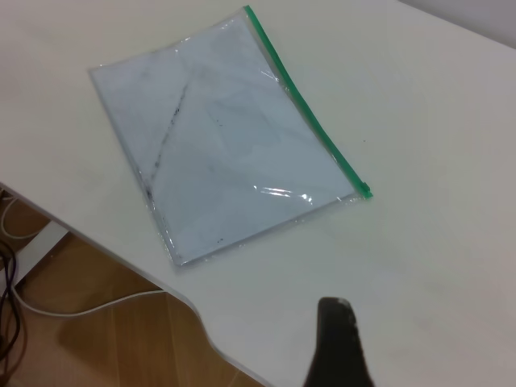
Any idea how wide the bag @ <226, 145> is?
1) 45 cm
2) 23 cm
3) 86 cm
4) 12 cm
Answer: 2
Quick one: depth of the bag @ <226, 145>?
1) 27 cm
2) 59 cm
Answer: 2
Say the depth of the slider @ <365, 192>.
1) 28 cm
2) 56 cm
Answer: 2
